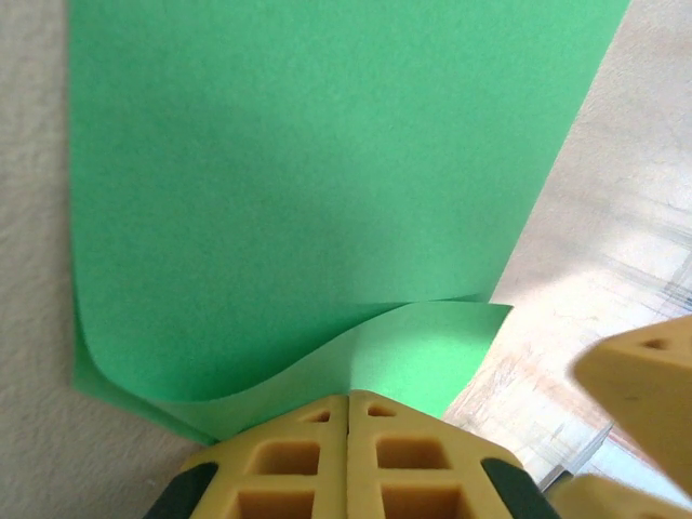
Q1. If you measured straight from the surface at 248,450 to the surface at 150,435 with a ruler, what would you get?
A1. 0.6 inches

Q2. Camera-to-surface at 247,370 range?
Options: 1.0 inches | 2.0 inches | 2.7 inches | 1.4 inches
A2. 2.7 inches

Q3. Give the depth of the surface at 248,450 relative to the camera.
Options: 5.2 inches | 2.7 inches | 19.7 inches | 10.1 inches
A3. 2.7 inches

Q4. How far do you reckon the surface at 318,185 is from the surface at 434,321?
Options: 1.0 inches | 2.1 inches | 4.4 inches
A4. 2.1 inches

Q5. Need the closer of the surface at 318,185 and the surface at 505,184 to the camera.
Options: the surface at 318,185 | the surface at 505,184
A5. the surface at 318,185

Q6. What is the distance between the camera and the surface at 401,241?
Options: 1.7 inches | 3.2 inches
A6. 3.2 inches

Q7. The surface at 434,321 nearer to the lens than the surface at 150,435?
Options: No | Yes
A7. No

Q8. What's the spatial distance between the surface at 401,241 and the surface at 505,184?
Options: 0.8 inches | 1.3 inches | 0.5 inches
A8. 1.3 inches

